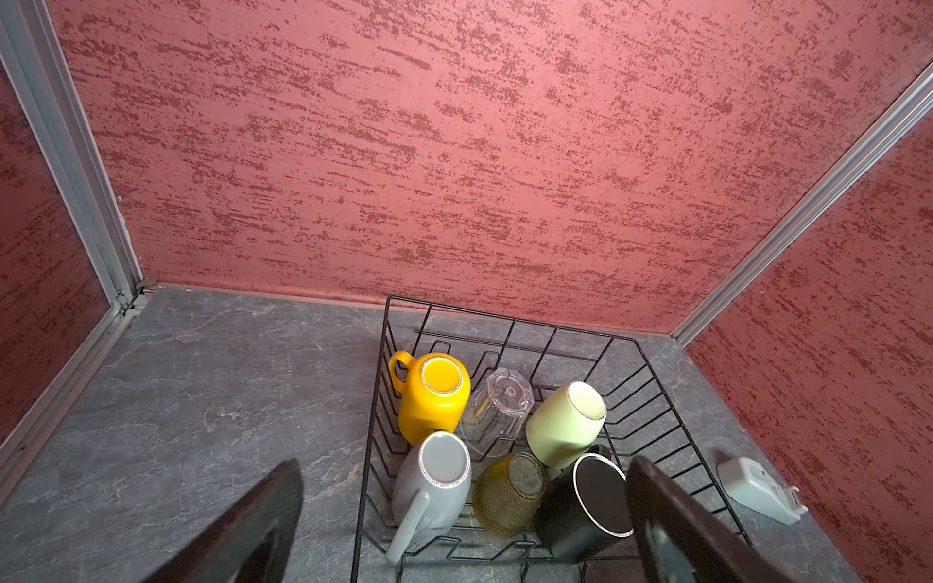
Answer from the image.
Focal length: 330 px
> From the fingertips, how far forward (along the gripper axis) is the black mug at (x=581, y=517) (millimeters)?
140 millimeters
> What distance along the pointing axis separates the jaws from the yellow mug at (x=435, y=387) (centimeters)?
23.1 centimeters
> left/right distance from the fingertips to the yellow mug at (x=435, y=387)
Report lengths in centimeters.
3.2 centimeters left
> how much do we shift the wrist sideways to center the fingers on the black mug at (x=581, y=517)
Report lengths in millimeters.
123 millimeters right
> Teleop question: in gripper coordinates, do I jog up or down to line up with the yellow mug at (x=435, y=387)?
down
